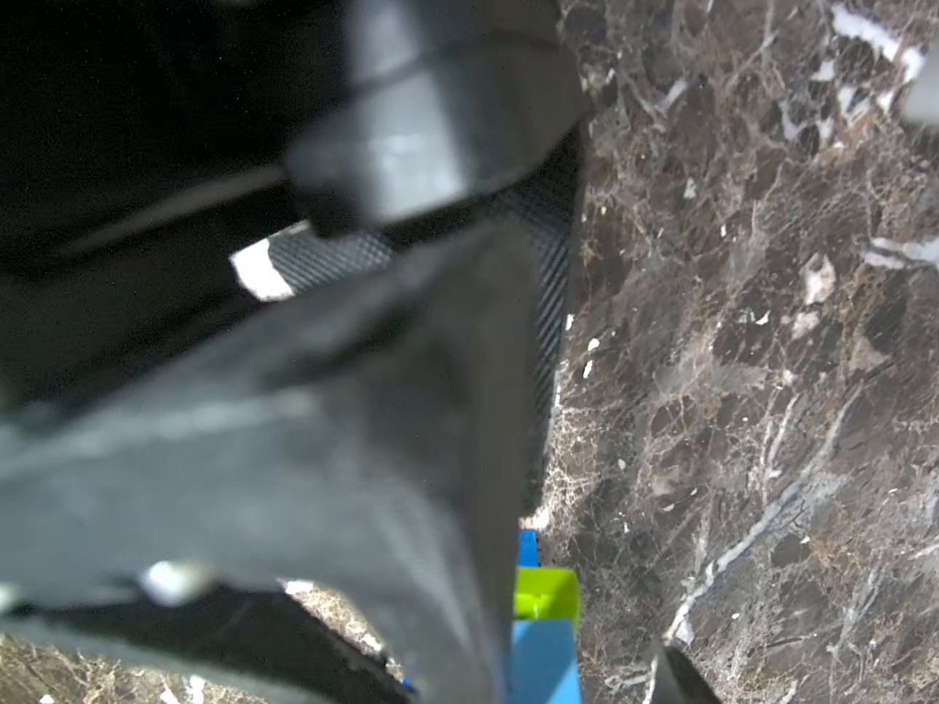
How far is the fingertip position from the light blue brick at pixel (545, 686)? 0.4 inches
